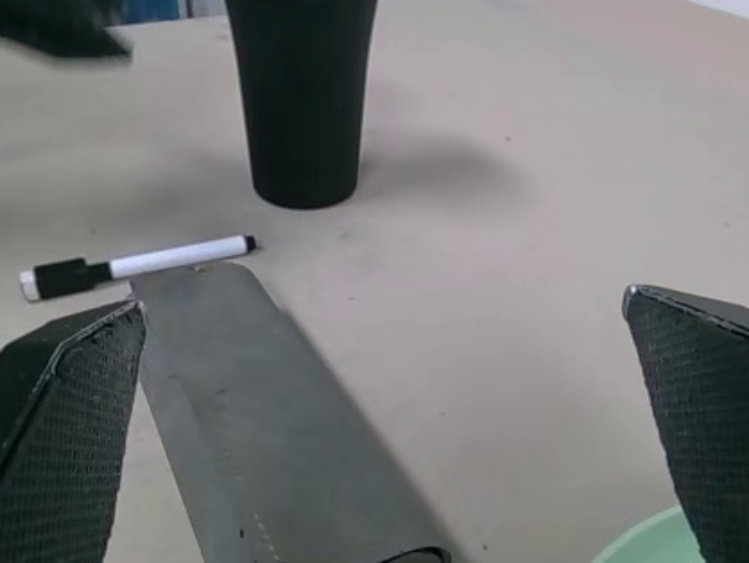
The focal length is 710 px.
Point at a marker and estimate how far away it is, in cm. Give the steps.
Pixel: (61, 278)
Edges: (23, 287), (250, 236)
Span in pixels = sqrt((250 - 23)^2 + (287 - 236)^2) = 233 px
Physical span: about 10.8 cm
Distance from the camera = focal length * physical span / span in pixels = 710 * 10.8 / 233 = 32.9 cm
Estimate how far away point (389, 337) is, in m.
0.301
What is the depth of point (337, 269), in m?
0.344
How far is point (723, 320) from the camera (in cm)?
8.0
